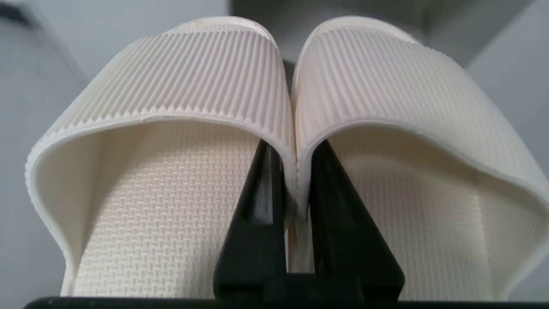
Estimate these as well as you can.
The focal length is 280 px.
Input: What's the z-distance of pixel (486, 53) from the camera, in centimeters? A rough figure will do. Just the number.
Output: 26
Input: Say the depth of pixel (317, 13). Answer in centimeters. A rough figure will do. Just the number.
Output: 27
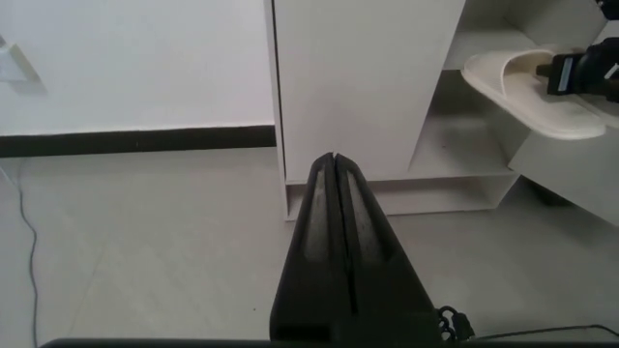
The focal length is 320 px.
Input: What's the z-distance of the bottom shelf at (455, 159) from the camera, in centimeters? A rough figure will do. Just the number.
Output: 74
Input: Say the depth of pixel (417, 80). Answer in centimeters. A rough figure will do. Just the number.
Output: 52
